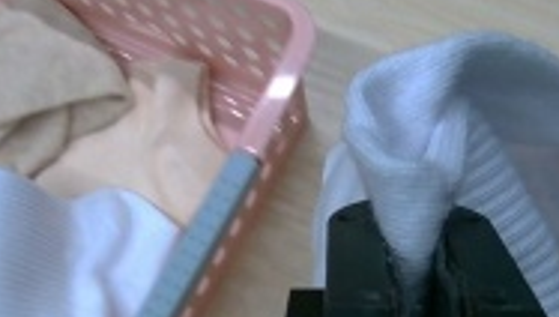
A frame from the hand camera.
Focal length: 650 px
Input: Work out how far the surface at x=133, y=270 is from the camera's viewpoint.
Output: roughly 30 cm
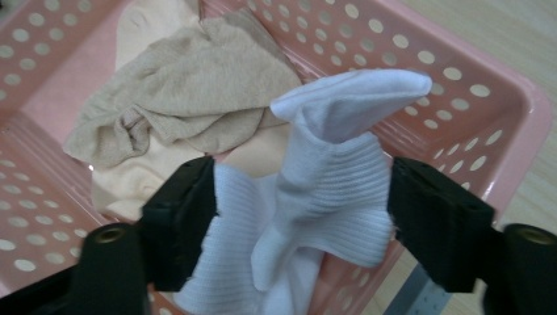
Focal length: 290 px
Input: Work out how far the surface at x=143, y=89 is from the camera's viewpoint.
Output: roughly 19 cm
